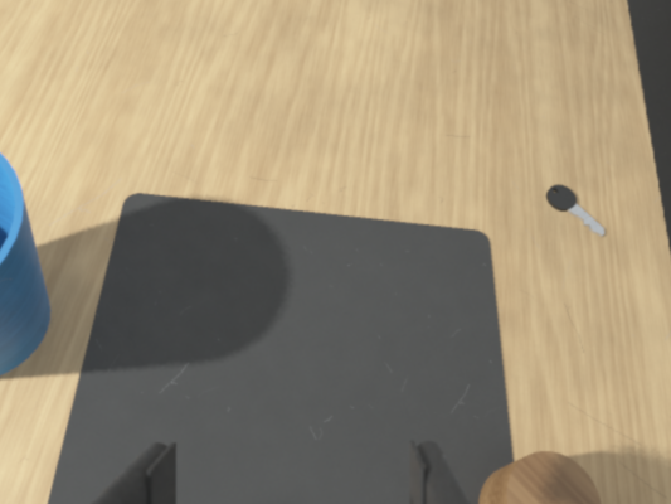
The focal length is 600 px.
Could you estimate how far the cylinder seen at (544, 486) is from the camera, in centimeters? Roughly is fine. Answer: 27 cm.
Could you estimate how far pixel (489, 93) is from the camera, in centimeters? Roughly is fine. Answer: 45 cm.
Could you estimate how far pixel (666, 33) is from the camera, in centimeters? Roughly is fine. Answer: 101 cm.
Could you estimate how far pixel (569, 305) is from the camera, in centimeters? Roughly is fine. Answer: 37 cm.
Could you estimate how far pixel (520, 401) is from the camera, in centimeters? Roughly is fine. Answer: 33 cm.
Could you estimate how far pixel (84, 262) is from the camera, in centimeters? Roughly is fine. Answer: 34 cm.
